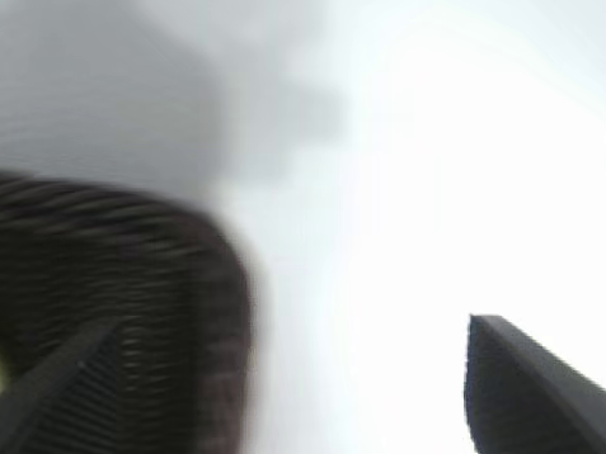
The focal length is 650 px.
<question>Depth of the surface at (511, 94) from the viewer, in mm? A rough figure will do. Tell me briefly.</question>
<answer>Looks like 292 millimetres.</answer>
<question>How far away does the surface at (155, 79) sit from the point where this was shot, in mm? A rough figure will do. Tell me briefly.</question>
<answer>I'd estimate 305 millimetres.</answer>
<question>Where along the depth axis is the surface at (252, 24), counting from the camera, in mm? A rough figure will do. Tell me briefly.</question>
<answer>The surface at (252, 24) sits about 298 millimetres away.</answer>
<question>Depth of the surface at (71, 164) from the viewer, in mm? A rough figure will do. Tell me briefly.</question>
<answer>312 millimetres.</answer>
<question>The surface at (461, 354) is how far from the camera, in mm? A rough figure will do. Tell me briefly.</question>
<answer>Close to 303 millimetres.</answer>
